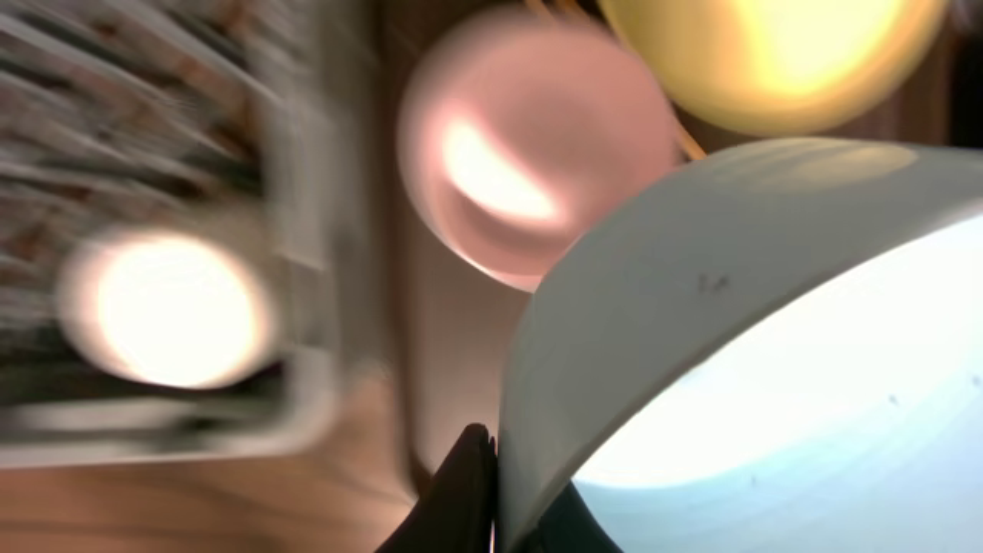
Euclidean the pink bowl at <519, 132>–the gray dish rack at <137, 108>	8 in.
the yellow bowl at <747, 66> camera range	11 in.
